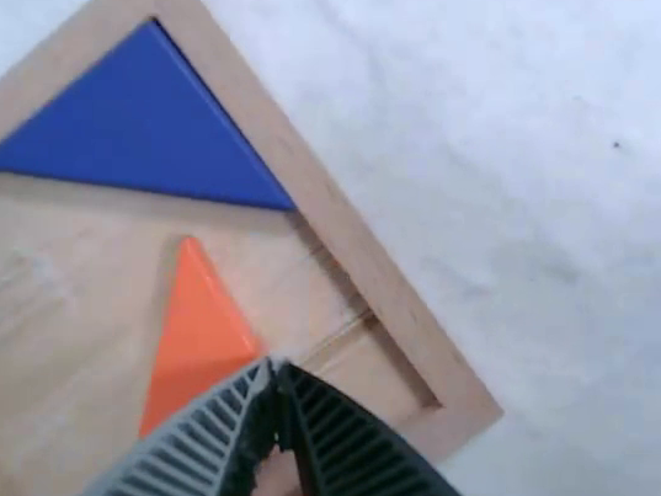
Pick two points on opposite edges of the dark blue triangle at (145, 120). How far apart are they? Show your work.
Real size ≈ 3.5 cm
Opposite edges: (136, 188), (159, 23)
Size in pixels = √((159 - 136)² + (188 - 23)²) = 167 px
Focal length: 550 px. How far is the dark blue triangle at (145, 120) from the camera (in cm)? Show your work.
Distance = focal length · real size / size in pixels = 550 · 3.5 / 167 = 11.5 cm
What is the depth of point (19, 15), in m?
0.12
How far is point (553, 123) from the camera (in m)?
0.12
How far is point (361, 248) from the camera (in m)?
0.12
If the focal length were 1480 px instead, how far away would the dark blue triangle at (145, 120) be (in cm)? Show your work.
Distance = focal length · real size / size in pixels = 1480 · 3.5 / 167 = 31.0 cm
